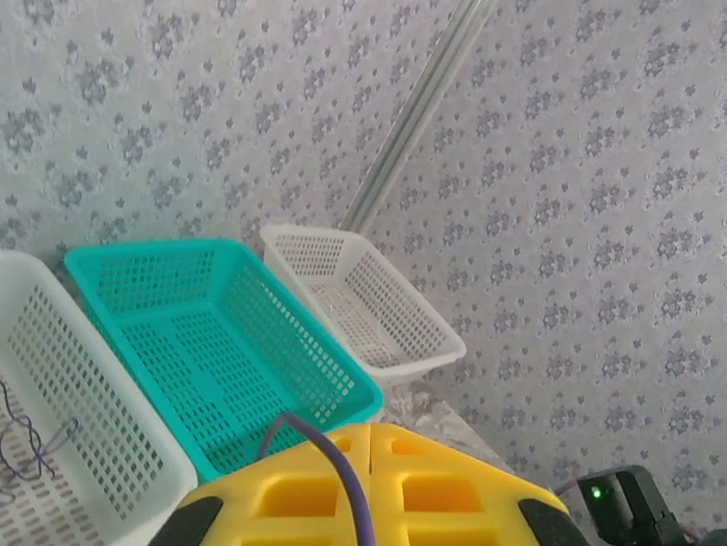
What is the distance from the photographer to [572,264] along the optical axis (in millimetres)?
751

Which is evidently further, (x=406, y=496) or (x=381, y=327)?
(x=381, y=327)

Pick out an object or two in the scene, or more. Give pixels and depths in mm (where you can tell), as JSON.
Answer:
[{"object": "dark cable", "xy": [343, 474]}, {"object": "teal basket", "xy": [154, 256], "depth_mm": 622}]

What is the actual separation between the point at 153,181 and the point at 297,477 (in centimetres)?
61.0

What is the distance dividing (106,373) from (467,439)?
0.566m

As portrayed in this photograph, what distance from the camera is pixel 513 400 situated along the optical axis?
829 millimetres

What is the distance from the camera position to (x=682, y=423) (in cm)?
68.0

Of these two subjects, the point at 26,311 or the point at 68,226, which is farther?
the point at 68,226

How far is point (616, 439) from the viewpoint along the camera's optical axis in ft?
2.410

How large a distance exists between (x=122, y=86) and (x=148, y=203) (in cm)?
16.4

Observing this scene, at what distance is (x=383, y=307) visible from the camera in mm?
909

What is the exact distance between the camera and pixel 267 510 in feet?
0.220

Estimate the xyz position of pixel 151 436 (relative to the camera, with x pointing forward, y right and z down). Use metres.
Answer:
(0.407, -0.186, 0.143)

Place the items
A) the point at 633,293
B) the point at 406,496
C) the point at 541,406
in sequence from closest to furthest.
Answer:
the point at 406,496 → the point at 633,293 → the point at 541,406

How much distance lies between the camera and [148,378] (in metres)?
0.449

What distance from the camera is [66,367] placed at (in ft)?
1.509

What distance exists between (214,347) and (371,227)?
0.438 meters

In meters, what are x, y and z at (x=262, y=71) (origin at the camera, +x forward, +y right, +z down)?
(0.607, -0.132, -0.263)
